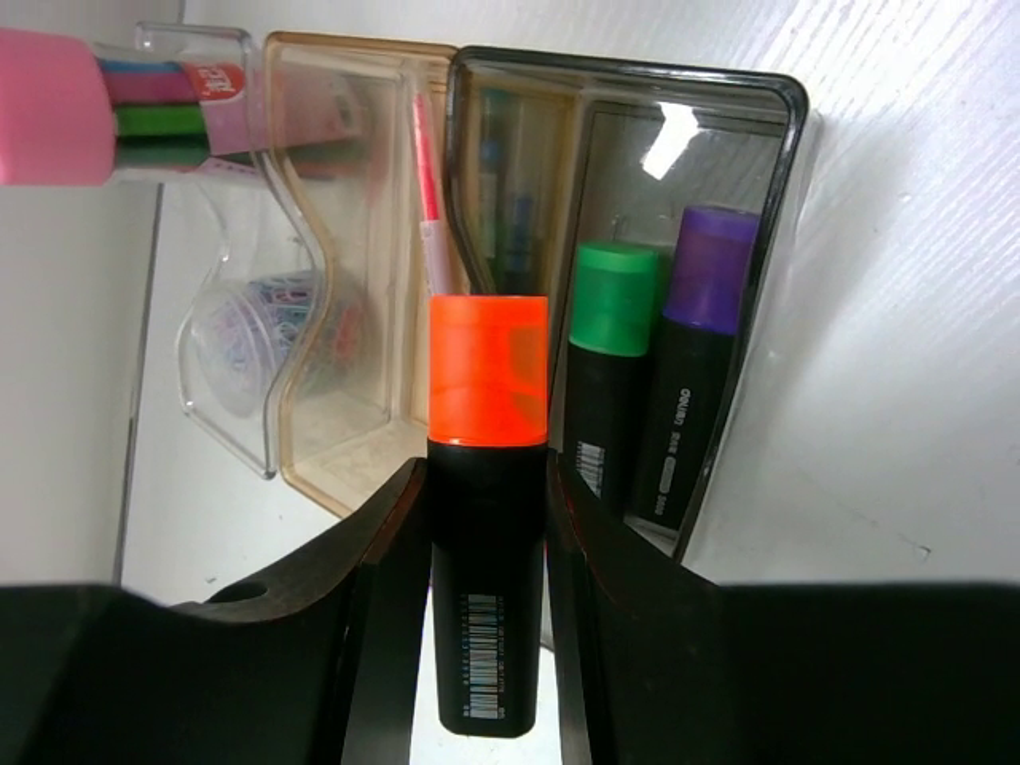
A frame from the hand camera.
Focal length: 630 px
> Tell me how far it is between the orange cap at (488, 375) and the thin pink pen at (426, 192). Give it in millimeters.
It's about 133 millimeters.
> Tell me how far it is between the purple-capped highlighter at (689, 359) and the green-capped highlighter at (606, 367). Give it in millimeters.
It's about 27 millimeters.
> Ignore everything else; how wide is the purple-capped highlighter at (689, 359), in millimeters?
About 21 millimeters across.
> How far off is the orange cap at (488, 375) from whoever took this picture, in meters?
I'd say 0.13 meters.
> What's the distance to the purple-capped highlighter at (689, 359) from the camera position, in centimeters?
I'd say 19 centimeters.
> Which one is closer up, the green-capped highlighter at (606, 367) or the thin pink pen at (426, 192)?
The nearer one is the green-capped highlighter.
